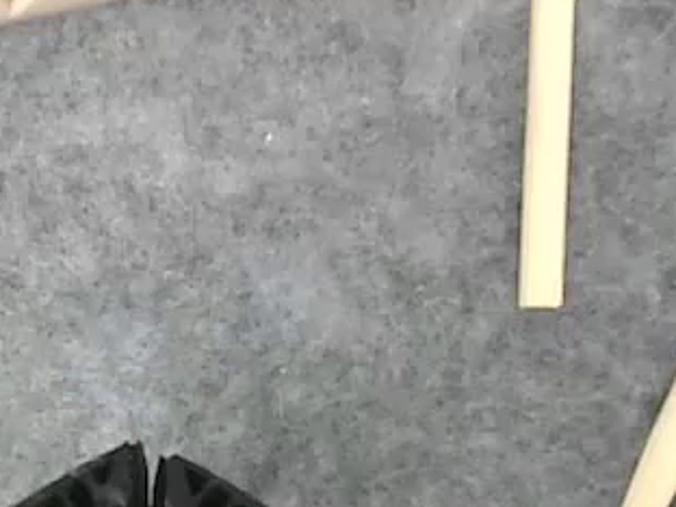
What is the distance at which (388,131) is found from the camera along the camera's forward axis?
145mm

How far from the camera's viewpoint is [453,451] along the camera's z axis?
5.42 inches

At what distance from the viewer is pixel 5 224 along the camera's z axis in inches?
5.61

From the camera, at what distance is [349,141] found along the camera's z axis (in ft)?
0.476

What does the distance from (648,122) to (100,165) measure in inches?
3.10

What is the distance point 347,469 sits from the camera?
0.450 ft

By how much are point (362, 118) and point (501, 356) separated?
40 mm

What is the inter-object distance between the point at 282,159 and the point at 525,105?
35mm

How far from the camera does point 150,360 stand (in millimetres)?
139

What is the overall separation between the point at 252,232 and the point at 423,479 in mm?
43

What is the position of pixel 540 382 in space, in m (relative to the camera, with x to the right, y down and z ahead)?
(0.028, 0.018, 0.139)

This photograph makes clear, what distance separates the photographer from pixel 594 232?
14.3 cm

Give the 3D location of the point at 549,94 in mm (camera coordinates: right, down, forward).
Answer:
(29, -22, 145)

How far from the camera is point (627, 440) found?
138mm

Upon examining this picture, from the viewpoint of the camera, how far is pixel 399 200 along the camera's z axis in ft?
0.471

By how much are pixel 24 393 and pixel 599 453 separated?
0.082 metres

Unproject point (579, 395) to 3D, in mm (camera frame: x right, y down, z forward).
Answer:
(33, 20, 139)

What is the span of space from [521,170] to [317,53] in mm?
34
